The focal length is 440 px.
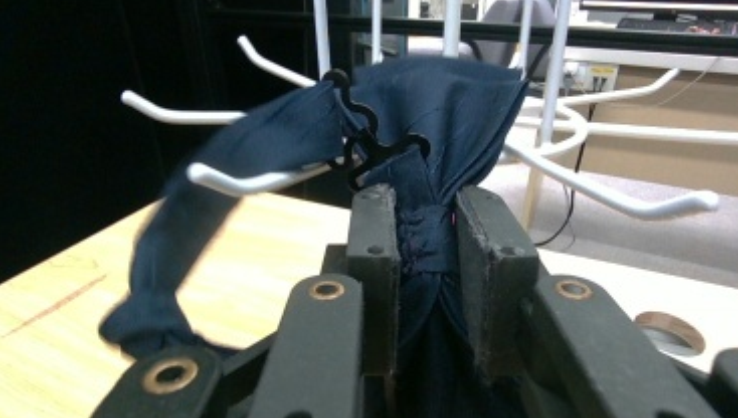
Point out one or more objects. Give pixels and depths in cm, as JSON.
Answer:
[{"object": "small black plastic hook", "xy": [360, 141], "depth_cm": 11.7}]

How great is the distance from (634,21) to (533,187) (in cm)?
66.6

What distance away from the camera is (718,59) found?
42.37 inches

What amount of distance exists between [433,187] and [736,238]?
6.728ft

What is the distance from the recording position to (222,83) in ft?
4.542

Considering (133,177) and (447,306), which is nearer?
(447,306)

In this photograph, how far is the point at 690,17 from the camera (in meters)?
1.387

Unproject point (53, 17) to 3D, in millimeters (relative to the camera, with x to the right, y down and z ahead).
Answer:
(-724, -442, 1023)

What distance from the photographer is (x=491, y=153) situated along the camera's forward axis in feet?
0.373

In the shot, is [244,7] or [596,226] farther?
[596,226]

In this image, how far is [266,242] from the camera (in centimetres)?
45.7

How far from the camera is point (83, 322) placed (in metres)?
0.359

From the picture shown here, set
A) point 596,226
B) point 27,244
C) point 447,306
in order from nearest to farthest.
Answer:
point 447,306
point 27,244
point 596,226

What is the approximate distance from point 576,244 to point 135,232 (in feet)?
5.026

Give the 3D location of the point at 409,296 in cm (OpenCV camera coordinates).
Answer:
(0.9, 1.9, 9.5)

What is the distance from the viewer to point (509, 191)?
1942 mm

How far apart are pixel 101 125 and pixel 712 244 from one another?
2.066 meters

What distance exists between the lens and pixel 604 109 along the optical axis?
4.115 feet
